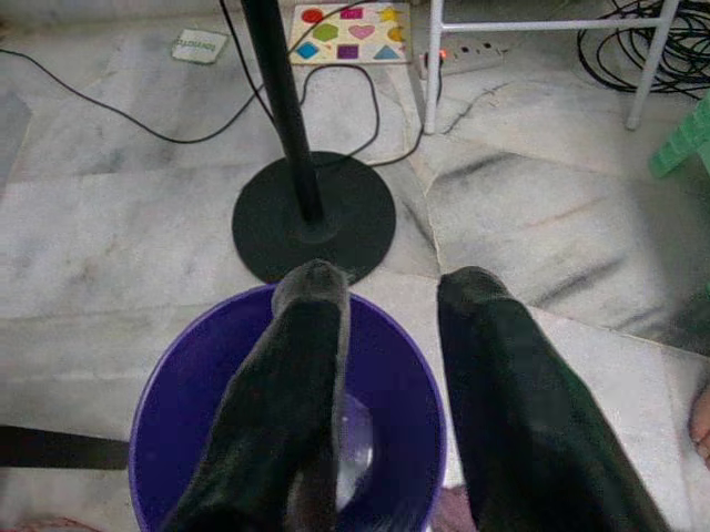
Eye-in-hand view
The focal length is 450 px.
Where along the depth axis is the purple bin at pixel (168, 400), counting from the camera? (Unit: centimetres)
41.2cm.
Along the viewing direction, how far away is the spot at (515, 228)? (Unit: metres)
0.778m.
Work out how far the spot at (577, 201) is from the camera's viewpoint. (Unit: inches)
31.5in.
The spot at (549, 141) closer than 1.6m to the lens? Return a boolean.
True
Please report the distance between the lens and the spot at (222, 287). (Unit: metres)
0.755m.
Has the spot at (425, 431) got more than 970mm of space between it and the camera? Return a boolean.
False
